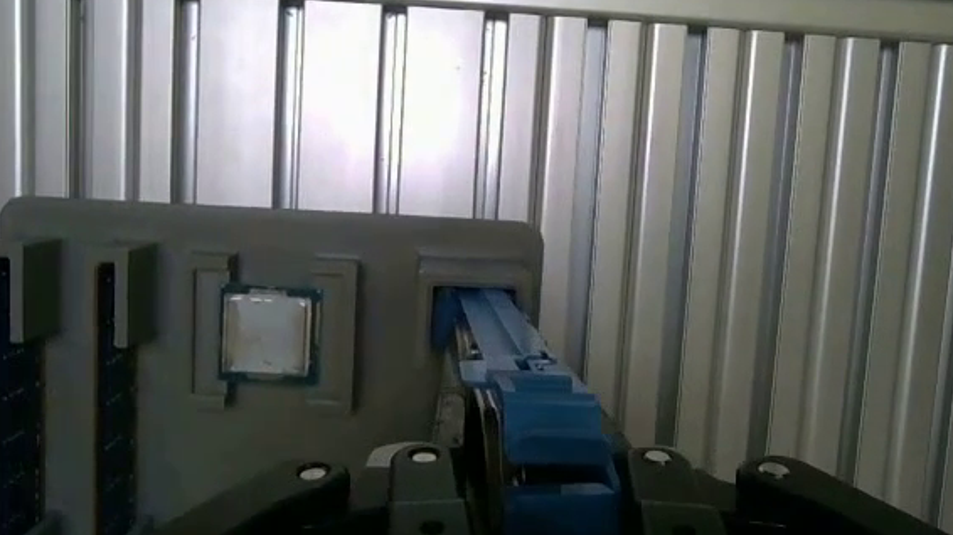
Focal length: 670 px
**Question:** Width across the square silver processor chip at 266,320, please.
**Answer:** I'd put it at 3.2 cm.

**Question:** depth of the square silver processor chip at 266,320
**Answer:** Somewhere near 24.2 cm.

